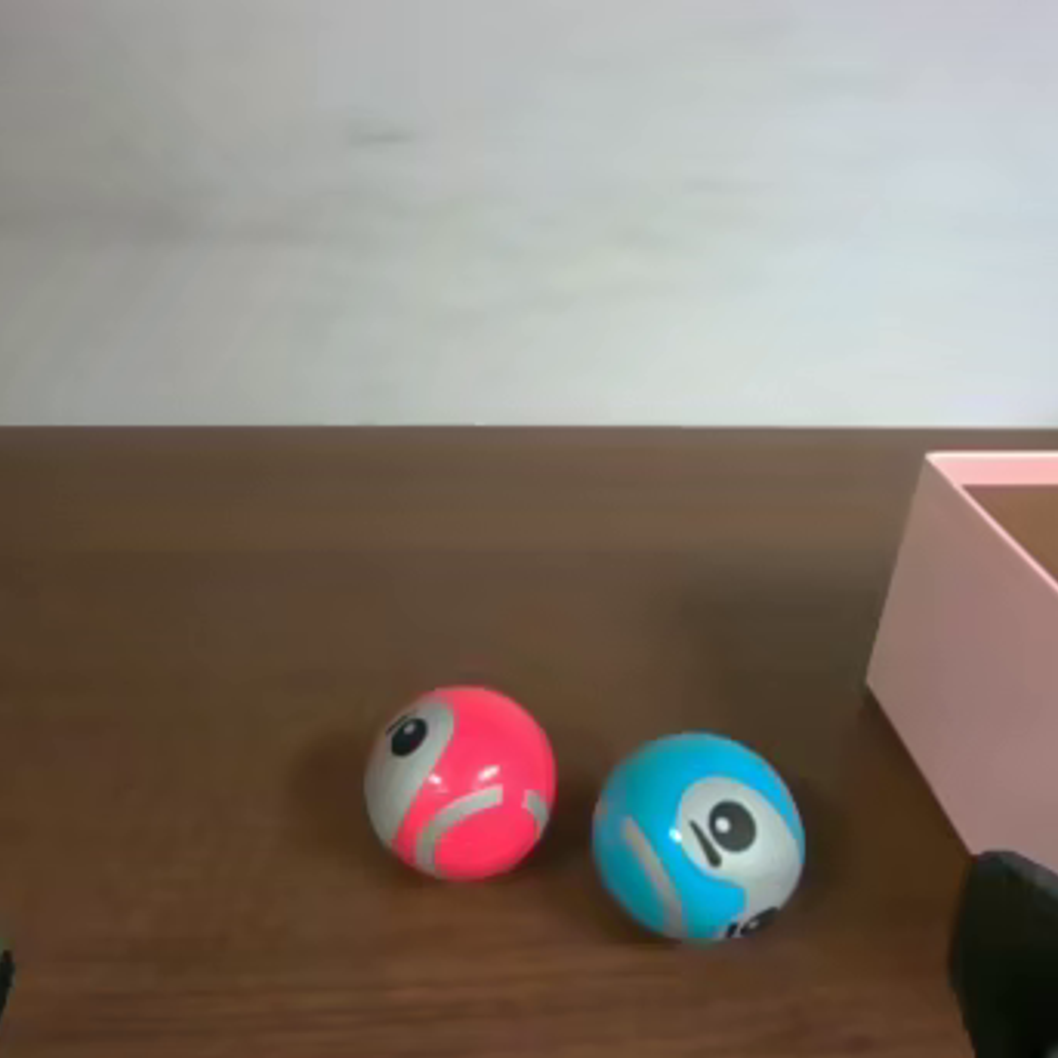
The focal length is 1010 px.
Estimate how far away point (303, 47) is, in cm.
51.9
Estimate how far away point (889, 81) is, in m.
0.537
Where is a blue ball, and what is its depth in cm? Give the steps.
Pixel: (701, 834)
Edges: (593, 838), (803, 838)
Span in the image = 803 - 593 = 210 px
Physical span ≈ 5.7 cm
Depth = focal length × physical span / span in the image = 1010 × 5.7 / 210 = 27.4 cm
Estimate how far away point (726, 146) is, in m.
0.551
